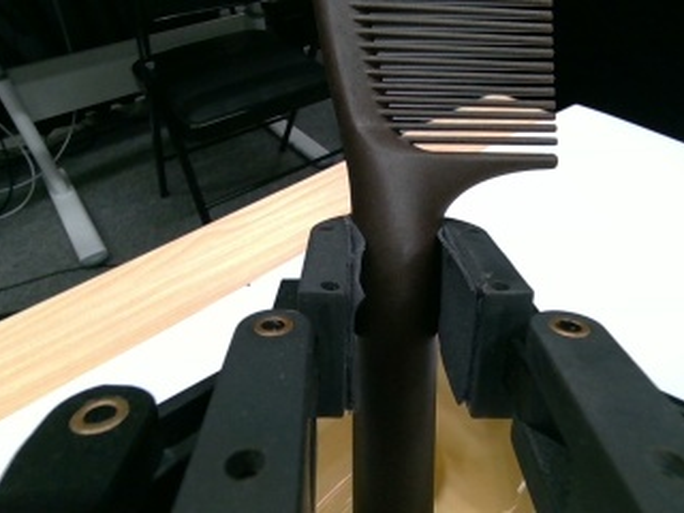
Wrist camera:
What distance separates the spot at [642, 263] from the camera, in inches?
12.1 in
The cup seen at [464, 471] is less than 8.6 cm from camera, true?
no
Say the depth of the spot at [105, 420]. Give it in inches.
2.5 in
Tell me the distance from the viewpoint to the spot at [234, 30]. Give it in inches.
52.6 in
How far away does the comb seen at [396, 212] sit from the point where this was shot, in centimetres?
10.0 cm
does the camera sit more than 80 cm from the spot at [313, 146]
yes
